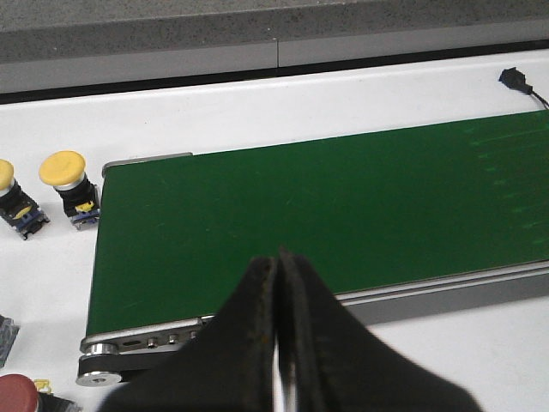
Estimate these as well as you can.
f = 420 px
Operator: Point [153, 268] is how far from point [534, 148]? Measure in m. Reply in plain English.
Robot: The distance of point [534, 148] from point [153, 268] is about 0.339 meters.
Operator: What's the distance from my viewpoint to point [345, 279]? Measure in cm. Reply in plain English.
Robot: The z-distance from the camera to point [345, 279] is 30.3 centimeters.
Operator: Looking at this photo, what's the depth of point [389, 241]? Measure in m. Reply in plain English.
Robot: The z-distance from the camera to point [389, 241] is 0.321 meters.
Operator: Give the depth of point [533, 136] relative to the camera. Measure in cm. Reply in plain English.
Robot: Point [533, 136] has a depth from the camera of 38.5 centimeters.
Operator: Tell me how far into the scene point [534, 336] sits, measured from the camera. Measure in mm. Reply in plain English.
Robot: The estimated depth of point [534, 336] from the camera is 344 millimeters.
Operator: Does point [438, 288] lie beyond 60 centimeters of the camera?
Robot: no
